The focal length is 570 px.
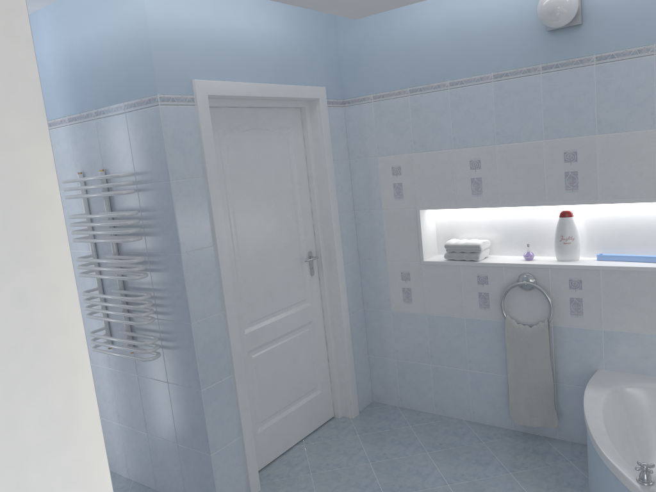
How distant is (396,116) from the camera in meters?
3.42

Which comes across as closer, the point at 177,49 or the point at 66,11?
the point at 177,49

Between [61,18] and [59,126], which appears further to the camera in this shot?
[59,126]

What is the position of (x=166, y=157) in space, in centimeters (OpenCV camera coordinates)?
(-72, -40, 254)

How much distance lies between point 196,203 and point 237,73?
72 centimetres

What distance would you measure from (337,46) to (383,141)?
0.67 meters

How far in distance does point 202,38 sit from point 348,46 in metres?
1.13

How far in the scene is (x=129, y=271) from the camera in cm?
265

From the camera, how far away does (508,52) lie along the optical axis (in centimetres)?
297

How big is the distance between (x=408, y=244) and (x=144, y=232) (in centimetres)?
160

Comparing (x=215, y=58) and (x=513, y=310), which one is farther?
(x=513, y=310)

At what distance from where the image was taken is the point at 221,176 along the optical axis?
116 inches

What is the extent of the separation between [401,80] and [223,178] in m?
1.23

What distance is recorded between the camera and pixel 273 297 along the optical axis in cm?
328

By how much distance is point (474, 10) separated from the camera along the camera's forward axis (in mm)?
3033

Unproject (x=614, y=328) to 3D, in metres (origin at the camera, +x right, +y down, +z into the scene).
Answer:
(1.47, 0.43, 2.92)

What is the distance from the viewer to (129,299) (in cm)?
268

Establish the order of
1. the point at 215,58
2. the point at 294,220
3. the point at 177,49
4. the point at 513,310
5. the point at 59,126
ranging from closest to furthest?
1. the point at 177,49
2. the point at 215,58
3. the point at 59,126
4. the point at 513,310
5. the point at 294,220

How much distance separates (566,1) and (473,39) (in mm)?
562

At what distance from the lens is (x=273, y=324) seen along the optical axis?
10.8 feet

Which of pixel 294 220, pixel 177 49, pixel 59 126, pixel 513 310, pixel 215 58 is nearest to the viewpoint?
pixel 177 49

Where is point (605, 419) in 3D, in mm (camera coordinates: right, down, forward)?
(1252, 784, 2561)

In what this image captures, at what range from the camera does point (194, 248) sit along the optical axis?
2665 millimetres
